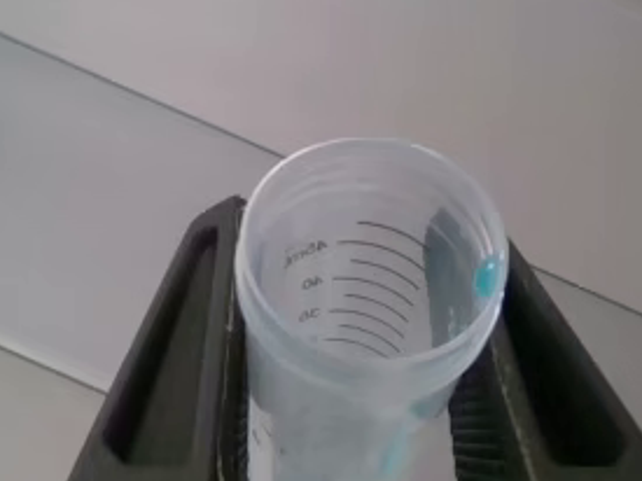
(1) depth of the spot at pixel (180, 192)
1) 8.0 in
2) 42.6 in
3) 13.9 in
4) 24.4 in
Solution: 2)
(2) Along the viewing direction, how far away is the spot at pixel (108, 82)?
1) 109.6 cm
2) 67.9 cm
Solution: 1)
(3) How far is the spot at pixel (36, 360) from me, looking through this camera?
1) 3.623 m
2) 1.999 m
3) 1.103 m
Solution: 3)
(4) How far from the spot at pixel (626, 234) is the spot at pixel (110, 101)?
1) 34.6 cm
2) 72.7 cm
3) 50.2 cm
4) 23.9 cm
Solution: 2)
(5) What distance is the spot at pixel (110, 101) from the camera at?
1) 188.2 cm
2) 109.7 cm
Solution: 2)
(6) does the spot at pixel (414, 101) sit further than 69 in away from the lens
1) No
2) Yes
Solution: 1)
